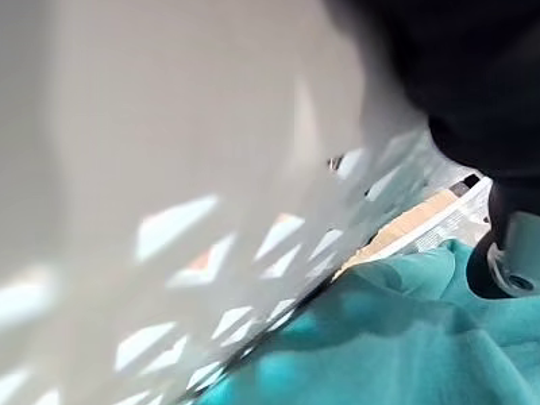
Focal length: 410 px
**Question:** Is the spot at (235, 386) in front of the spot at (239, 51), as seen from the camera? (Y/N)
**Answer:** N

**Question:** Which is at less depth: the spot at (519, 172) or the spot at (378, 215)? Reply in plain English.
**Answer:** The spot at (519, 172) is closer to the camera.

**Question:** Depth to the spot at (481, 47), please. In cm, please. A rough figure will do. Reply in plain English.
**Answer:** Its depth is about 5 centimetres.

